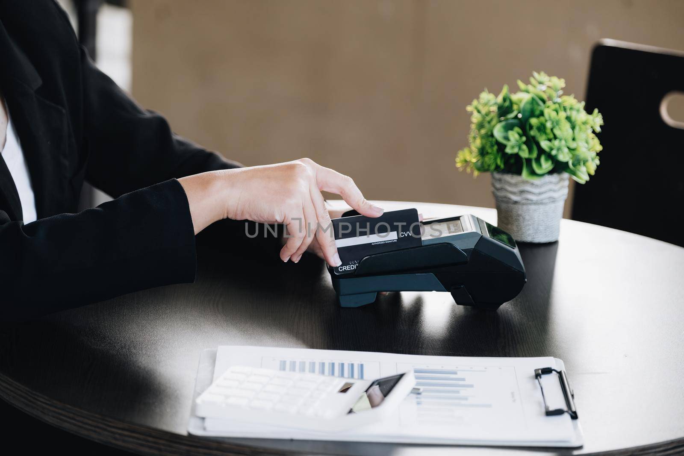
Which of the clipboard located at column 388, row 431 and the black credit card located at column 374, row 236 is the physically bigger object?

The clipboard

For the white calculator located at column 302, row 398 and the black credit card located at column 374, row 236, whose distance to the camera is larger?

The black credit card

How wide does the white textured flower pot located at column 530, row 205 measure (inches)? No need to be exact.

3 inches

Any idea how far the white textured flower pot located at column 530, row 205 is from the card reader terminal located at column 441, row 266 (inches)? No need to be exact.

9 inches

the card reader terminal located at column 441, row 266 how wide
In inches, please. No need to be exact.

3 inches

